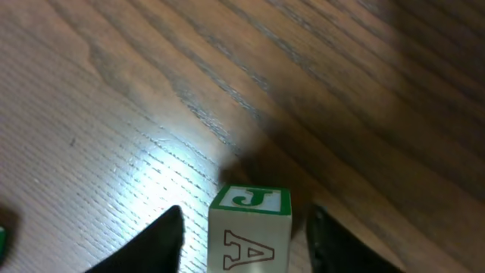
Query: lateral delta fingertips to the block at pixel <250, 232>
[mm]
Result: right: 4
